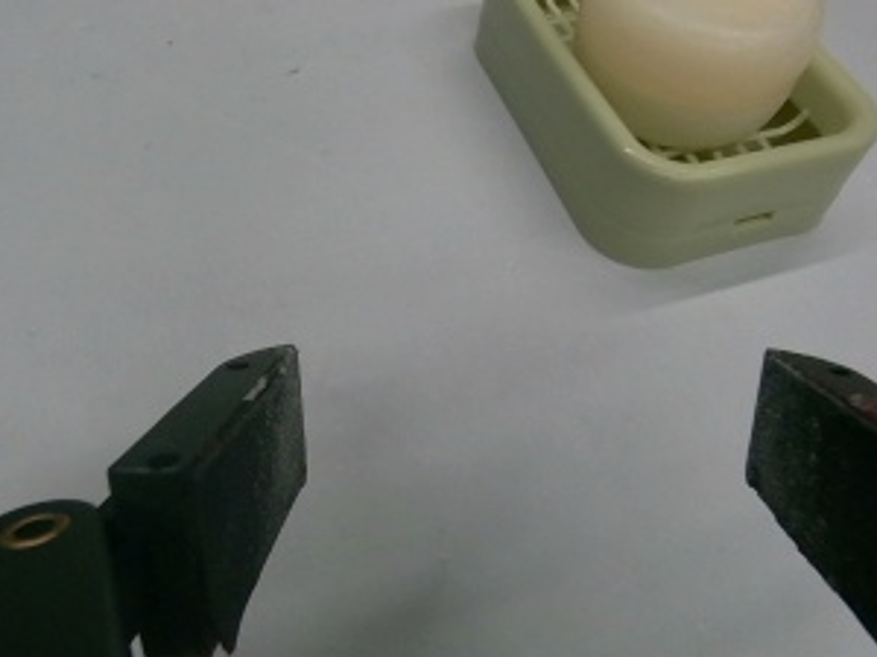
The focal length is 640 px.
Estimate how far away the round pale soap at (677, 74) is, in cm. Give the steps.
True size: about 5.6 cm
Endpoints: (589, 74), (799, 74)
Apparent size = 799 - 589 = 210 px
Distance from the camera = focal length * true size / apparent size = 640 * 5.6 / 210 = 17.1 cm
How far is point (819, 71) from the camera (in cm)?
18.7
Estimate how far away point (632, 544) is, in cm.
14.2
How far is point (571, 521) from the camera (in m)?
0.143
